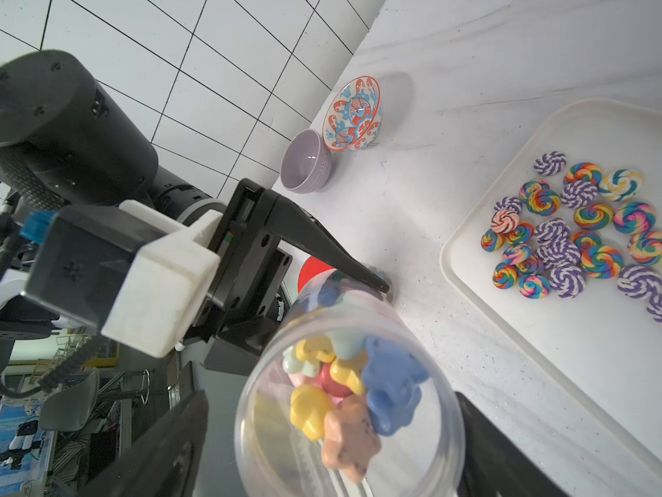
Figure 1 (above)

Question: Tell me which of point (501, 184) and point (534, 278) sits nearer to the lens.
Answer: point (534, 278)

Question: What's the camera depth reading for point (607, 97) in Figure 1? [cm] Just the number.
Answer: 28.3

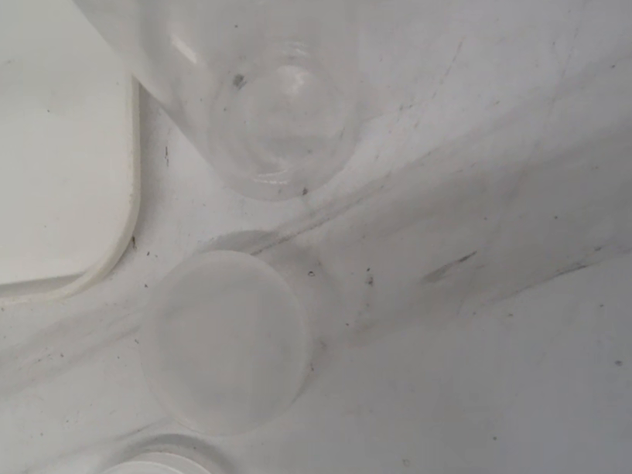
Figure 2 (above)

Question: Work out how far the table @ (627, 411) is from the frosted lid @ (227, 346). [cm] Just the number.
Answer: 11.5

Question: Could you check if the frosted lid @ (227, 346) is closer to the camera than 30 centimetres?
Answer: yes

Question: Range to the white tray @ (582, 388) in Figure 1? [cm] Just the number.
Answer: 25.1

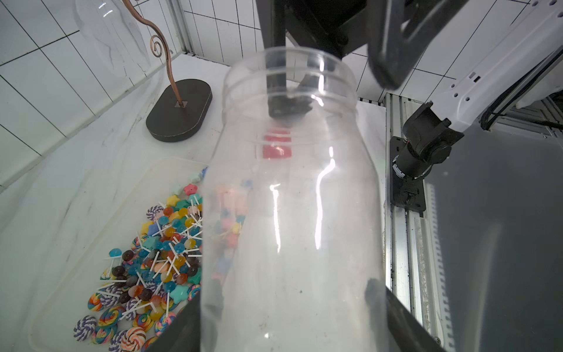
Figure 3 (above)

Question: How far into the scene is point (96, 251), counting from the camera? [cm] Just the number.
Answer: 31.1

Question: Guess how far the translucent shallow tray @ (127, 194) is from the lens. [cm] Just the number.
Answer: 36.7

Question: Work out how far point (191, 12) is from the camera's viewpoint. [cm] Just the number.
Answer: 64.6

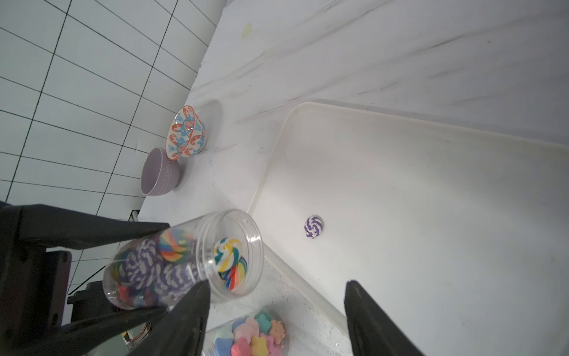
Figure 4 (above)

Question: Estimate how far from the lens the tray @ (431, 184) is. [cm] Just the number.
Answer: 19.8

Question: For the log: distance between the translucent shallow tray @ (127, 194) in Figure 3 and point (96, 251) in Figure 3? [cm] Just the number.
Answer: 9.7

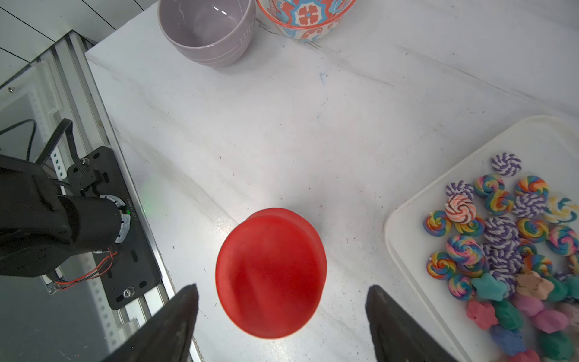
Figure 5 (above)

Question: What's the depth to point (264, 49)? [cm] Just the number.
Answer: 28.0

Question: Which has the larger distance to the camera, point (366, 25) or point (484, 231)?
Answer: point (366, 25)

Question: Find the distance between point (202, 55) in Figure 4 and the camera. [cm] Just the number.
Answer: 62.2

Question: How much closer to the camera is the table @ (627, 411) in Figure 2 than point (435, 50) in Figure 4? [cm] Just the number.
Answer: 6.7

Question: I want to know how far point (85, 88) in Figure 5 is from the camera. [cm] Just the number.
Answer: 31.7

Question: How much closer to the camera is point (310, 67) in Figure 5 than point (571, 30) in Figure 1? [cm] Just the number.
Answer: 5.0

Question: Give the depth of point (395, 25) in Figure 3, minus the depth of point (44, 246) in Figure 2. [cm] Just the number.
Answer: -12.5

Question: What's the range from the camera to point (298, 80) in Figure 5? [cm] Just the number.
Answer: 26.7

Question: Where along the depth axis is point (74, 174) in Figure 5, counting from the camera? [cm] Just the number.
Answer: 28.4

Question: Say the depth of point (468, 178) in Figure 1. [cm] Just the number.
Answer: 36.1

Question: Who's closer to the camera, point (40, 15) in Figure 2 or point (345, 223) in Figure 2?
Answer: point (345, 223) in Figure 2

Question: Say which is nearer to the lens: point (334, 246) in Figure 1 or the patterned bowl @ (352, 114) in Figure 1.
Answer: point (334, 246) in Figure 1

